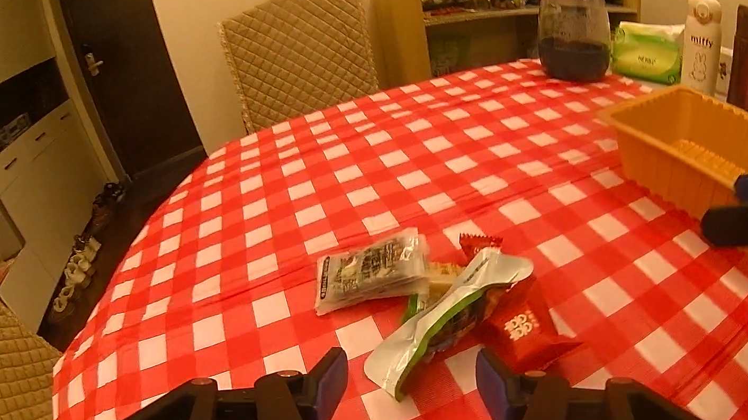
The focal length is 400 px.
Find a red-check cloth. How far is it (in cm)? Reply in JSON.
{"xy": [507, 151], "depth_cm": 41.7}
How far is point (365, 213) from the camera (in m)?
0.361
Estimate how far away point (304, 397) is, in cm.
9.6
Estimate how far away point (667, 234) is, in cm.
28.7
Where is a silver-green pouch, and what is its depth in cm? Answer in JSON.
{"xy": [398, 354], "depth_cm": 21.2}
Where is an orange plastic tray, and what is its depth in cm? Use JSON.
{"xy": [672, 151], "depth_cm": 26.6}
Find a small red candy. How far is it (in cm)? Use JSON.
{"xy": [522, 332], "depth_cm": 21.4}
